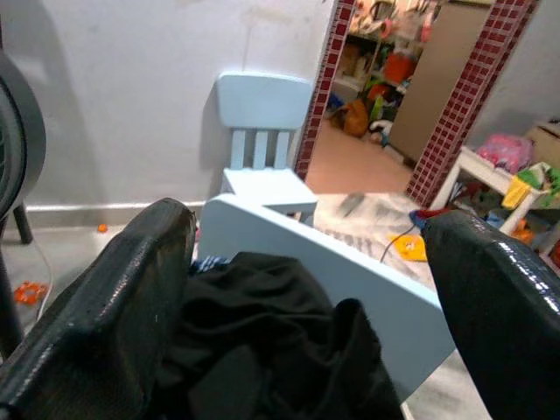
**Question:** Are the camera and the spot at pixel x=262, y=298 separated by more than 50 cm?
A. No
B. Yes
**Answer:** A

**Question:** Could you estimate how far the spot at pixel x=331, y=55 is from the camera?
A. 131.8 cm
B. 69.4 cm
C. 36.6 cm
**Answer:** A

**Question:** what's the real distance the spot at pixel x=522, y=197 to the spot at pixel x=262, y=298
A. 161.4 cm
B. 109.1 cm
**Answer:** A

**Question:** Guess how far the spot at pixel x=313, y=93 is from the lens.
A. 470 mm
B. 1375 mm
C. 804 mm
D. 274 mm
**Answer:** B

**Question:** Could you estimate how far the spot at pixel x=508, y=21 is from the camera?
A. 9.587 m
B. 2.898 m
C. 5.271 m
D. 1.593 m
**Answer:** D

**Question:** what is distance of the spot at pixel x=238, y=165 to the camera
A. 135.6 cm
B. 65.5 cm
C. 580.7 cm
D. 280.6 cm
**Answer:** A

